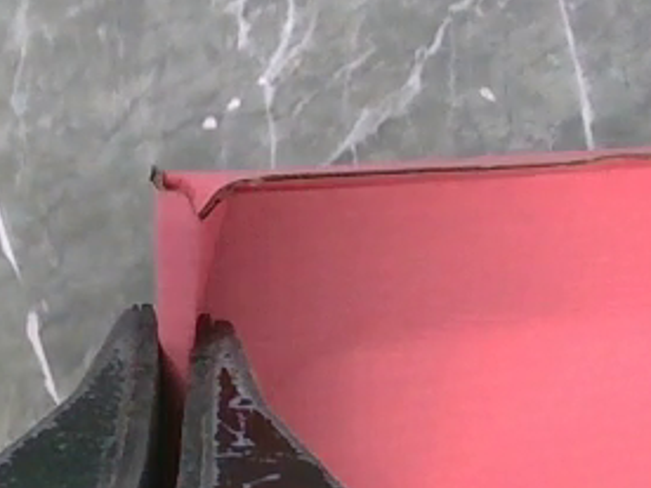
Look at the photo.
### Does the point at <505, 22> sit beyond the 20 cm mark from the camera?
yep

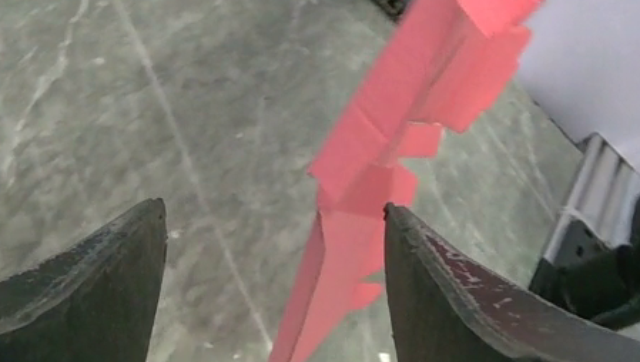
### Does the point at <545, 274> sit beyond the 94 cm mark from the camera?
nope

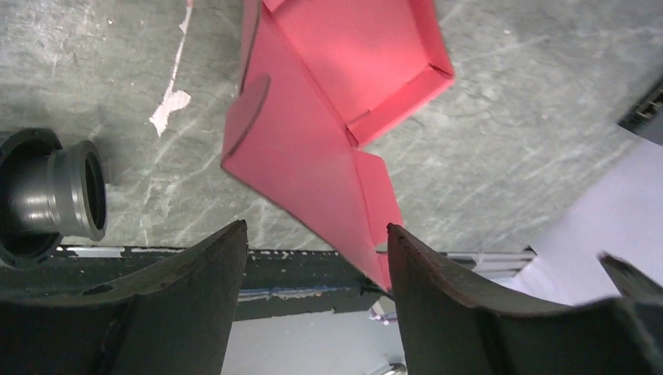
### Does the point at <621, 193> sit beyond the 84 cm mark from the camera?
nope

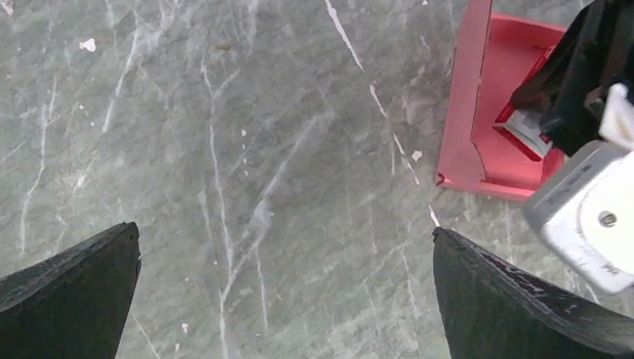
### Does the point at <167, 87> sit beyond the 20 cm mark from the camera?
yep

